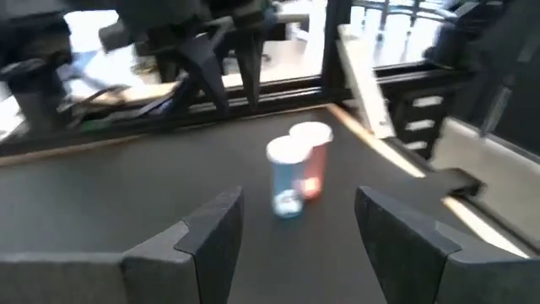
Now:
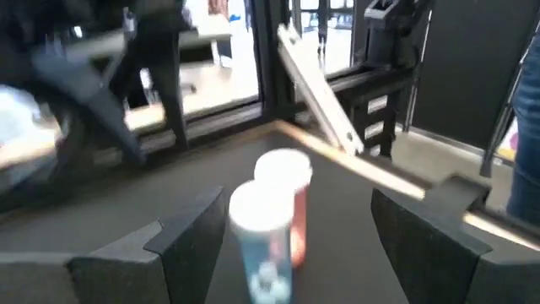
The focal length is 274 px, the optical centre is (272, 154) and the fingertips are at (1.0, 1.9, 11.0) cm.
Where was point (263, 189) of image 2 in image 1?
[292, 142]
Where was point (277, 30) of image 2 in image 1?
[337, 28]
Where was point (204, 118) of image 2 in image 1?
[274, 87]
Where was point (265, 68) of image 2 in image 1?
[326, 57]
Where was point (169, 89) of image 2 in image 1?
[248, 66]
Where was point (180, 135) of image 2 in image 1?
[252, 98]
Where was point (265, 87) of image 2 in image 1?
[323, 71]
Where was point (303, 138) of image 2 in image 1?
[344, 118]
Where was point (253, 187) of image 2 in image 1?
[287, 139]
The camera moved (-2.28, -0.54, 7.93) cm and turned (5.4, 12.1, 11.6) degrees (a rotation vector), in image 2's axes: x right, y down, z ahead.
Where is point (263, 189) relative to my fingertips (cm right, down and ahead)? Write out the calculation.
Match in image 1: (292, 142)
Lens distortion: small
Corrected for the turn = (292, 142) rotated by (-5.4, -12.1, -11.6) degrees = (234, 170)
Parallax in x = 234 - 263 = -29 px
Pixels from centre = 234 - 272 = -38 px
Depth = (focal length * move right - pixels from centre * move ahead) / parallax = (274 * (-2.28) - (-38) * 7.93) / (-29) = (-624.72 - (-301.34)) / (-29) = -323.38 / (-29) = 11.2 cm
Right of the camera = (x - centre x) * depth / focal length = (263 - 272) * 11.2 / 274 = -0.4 cm
Down from the camera = (y - centre y) * depth / focal length = (189 - 154) * 11.2 / 274 = 1.4 cm
From the fingertips = (right, down, depth) - fingertips = (-0.4, 1.4, 11.2) - (1.0, 1.9, 11.0) = (-1.4, -0.5, 0.2) cm
Between the fingers? yes
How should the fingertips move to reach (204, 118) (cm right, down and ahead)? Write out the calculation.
Match in image 1: (274, 87)
Lens distortion: small
Corrected for the turn = (274, 87) rotated by (-5.4, -12.1, -11.6) degrees = (205, 119)
Parallax in x = 205 - 204 = 1 px, too small to triangulate
Depth ~ 33.6 cm
Right of the camera = (x - centre x) * depth / focal length = (204 - 272) * 33.6 / 274 = -8.3 cm
Down from the camera = (y - centre y) * depth / focal length = (118 - 154) * 33.6 / 274 = -4.4 cm
From the fingertips = (right, down, depth) - fingertips = (-8.3, -4.4, 33.6) - (1.0, 1.9, 11.0) = (-9.3, -6.3, 22.6) cm
Between the fingers? no
